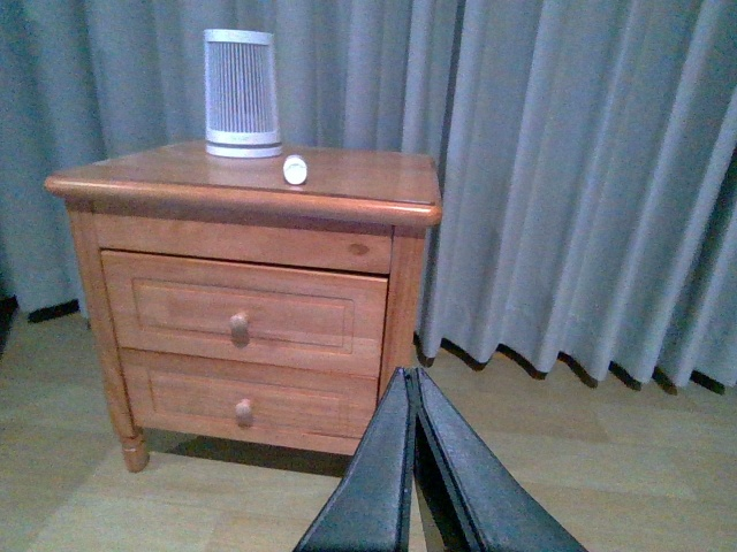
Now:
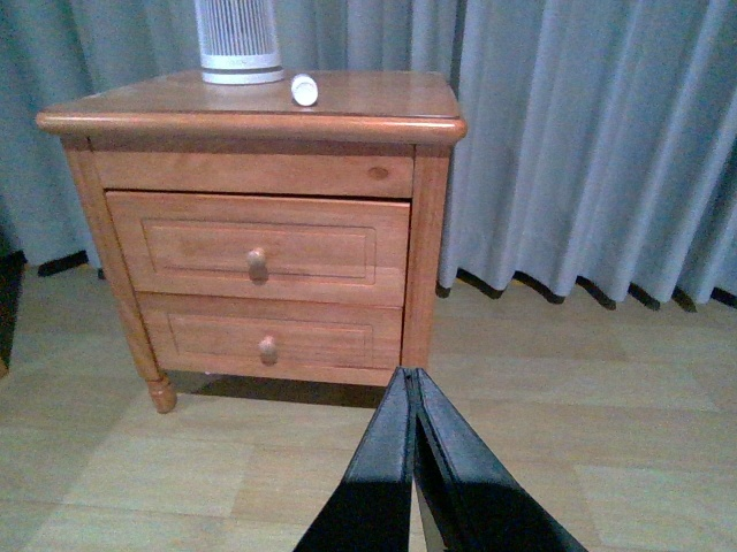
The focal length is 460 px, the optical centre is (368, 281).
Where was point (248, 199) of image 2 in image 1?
[235, 266]
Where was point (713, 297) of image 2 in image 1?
[692, 379]
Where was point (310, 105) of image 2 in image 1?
[299, 184]
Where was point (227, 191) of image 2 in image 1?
[216, 257]
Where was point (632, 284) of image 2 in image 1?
[613, 363]
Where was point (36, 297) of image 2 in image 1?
[22, 343]
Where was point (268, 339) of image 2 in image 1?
[245, 402]
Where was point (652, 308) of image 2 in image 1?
[633, 388]
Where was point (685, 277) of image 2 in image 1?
[665, 358]
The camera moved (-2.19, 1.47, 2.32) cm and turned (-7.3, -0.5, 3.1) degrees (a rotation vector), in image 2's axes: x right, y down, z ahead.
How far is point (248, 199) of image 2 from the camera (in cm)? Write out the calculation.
Same point in image 1: (235, 266)
Lens distortion: small
Without the rotation = (235, 266) rotated by (7.3, 0.5, -3.1) degrees = (236, 214)
Shift in y = 214 - 199 = 15 px
Pixels from centre = 214 - 281 = -67 px
Depth = (focal length · move down - pixels from centre · move ahead) / shift = (460 · 1.47 - (-67) · 2.32) / 15 = (676.2 - (-155.44)) / 15 = 831.64 / 15 = 55.4 cm
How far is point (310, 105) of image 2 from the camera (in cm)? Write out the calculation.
Same point in image 1: (299, 184)
Lens distortion: small
Without the rotation = (299, 184) rotated by (7.3, 0.5, -3.1) degrees = (294, 125)
Shift in y = 125 - 105 = 20 px
Pixels from centre = 125 - 281 = -156 px
Depth = (focal length · move down - pixels from centre · move ahead) / shift = (460 · 1.47 - (-156) · 2.32) / 20 = (676.2 - (-361.92)) / 20 = 1038.12 / 20 = 51.9 cm
